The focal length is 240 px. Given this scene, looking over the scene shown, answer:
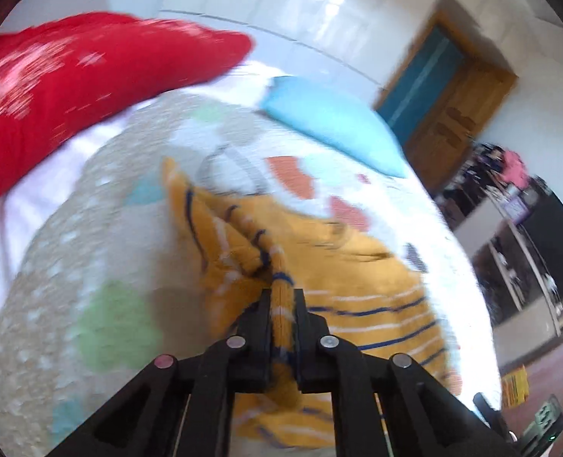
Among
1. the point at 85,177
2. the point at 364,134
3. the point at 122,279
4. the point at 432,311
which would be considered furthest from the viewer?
the point at 364,134

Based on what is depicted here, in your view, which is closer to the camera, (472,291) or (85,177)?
(85,177)

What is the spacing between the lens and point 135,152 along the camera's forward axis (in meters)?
0.293

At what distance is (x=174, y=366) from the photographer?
62mm

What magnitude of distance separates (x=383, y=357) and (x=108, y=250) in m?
0.311

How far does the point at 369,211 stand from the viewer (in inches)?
17.87

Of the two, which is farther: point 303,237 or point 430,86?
point 430,86

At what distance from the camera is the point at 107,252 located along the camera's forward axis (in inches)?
7.67

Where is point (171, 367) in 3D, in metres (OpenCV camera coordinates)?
(-0.036, 0.045, 0.061)

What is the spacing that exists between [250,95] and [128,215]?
2.018 feet

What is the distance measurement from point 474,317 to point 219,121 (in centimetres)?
72.3

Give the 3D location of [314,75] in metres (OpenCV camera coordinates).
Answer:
(0.283, -1.308, 1.682)

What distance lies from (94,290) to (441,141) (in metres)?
3.228

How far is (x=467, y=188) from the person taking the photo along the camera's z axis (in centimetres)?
175.3

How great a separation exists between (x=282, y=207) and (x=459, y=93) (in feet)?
10.778

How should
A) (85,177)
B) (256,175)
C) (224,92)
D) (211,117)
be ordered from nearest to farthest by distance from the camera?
(85,177) < (256,175) < (211,117) < (224,92)

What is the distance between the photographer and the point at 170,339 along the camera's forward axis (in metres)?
0.177

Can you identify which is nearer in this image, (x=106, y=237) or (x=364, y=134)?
(x=106, y=237)

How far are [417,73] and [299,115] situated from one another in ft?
9.866

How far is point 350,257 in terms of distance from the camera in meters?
0.306

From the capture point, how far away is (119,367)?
0.137 metres

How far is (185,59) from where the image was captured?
43.0 cm

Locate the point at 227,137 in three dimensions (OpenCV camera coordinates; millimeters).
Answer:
(-102, -174, 416)
